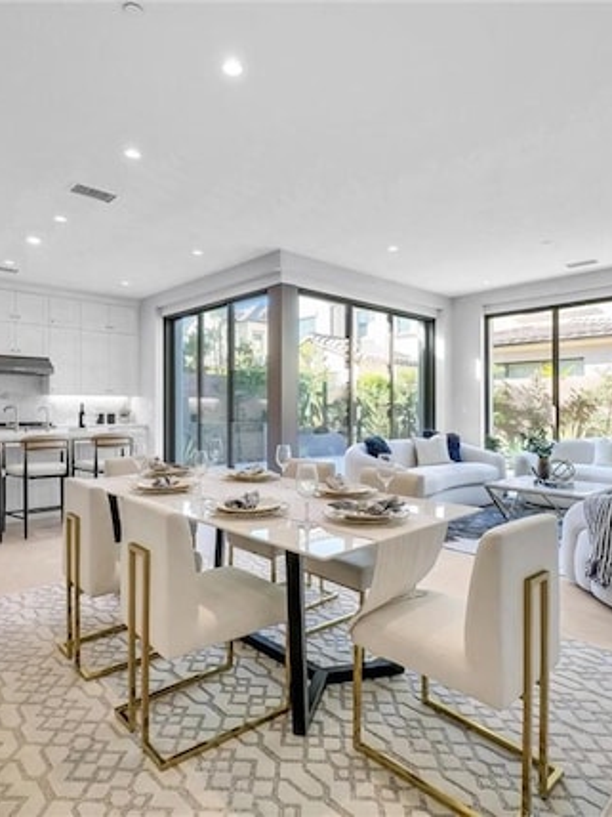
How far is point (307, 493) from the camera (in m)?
2.424
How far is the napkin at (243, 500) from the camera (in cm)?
227.2
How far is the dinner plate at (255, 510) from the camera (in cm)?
219.3
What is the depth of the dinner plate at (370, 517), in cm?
202.5
